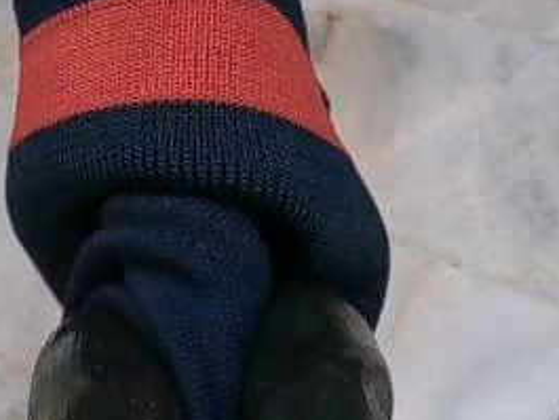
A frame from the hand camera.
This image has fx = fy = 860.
**Question:** What's the distance to the point at (387, 66) from the camera position?
(1) 55.0 centimeters (2) 109.1 centimeters (3) 27.7 centimeters (4) 13.9 centimeters
**Answer:** 2

**Question:** Work out how far the point at (226, 174) is from the camera's viewpoint.
(1) 8.3 centimeters (2) 1.7 centimeters (3) 18.2 centimeters (4) 3.8 centimeters
**Answer:** 1

**Question:** Along the viewing direction, how far away is the point at (463, 32)?
(1) 163.4 centimeters (2) 110.5 centimeters (3) 241.8 centimeters (4) 74.7 centimeters
**Answer:** 2

**Question:** Along the viewing direction, how far away is the point at (26, 161)?
(1) 9.6 centimeters (2) 5.1 centimeters
**Answer:** 1

**Question:** Looking at this photo, what's the depth of the point at (22, 220)?
(1) 10.0 centimeters (2) 22.2 centimeters (3) 6.7 centimeters (4) 14.9 centimeters
**Answer:** 1

**Question:** Need the farther of the point at (412, 7) and the point at (165, 326) from the camera.
(1) the point at (165, 326) (2) the point at (412, 7)
**Answer:** 2

